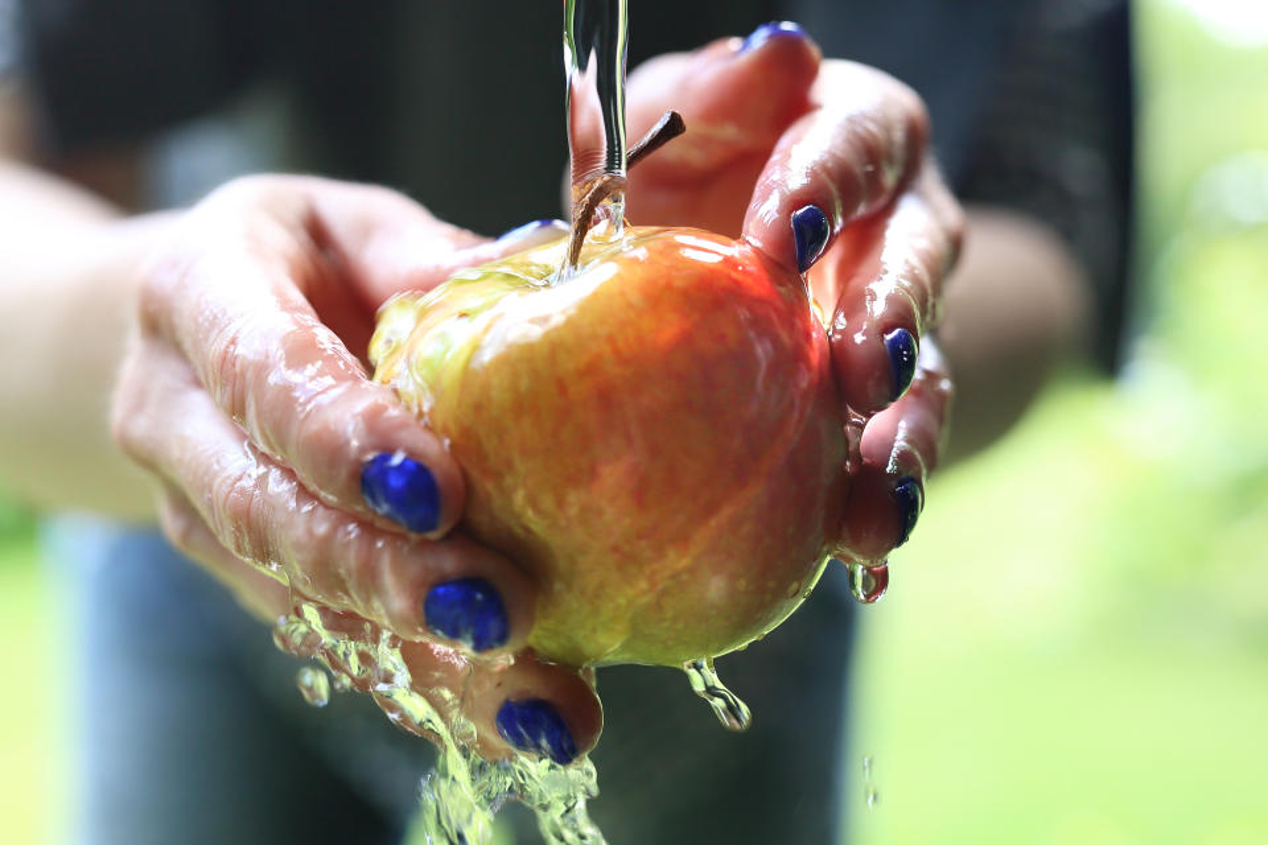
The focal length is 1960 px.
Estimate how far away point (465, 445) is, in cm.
32.5
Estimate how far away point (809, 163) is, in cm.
36.0
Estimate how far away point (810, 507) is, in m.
0.333
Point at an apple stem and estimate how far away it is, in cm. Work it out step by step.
Location: (617, 181)
Edges: (568, 266), (676, 112)
Span in pixels = sqrt((676 - 568)**2 + (266 - 112)**2) = 188 px
Real span ~ 3.4 cm
Depth = focal length * real span / span in pixels = 1960 * 3.4 / 188 = 35.4 cm
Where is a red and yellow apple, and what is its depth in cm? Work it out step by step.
Location: (635, 435)
Edges: (465, 272), (802, 597)
Span in pixels = sqrt((802 - 465)**2 + (597 - 272)**2) = 468 px
Real span ~ 7.8 cm
Depth = focal length * real span / span in pixels = 1960 * 7.8 / 468 = 32.7 cm
